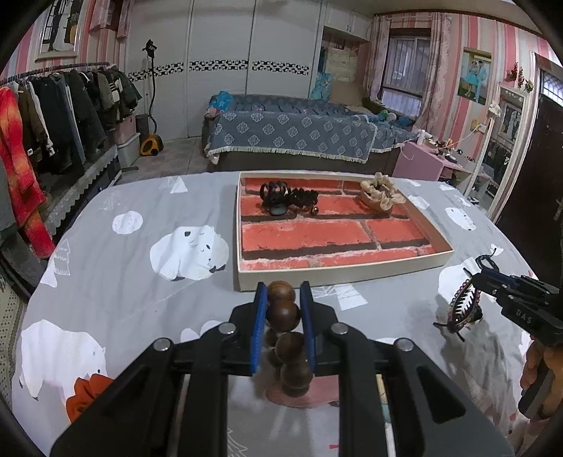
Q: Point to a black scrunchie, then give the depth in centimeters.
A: (304,198), 36 centimetres
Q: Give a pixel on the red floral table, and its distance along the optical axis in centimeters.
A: I'd need a view that shows the red floral table, and this one doesn't.
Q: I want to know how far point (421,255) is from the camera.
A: 31 centimetres
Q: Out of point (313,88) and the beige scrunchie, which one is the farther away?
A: point (313,88)
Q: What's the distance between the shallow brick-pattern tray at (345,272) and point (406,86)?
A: 358 centimetres
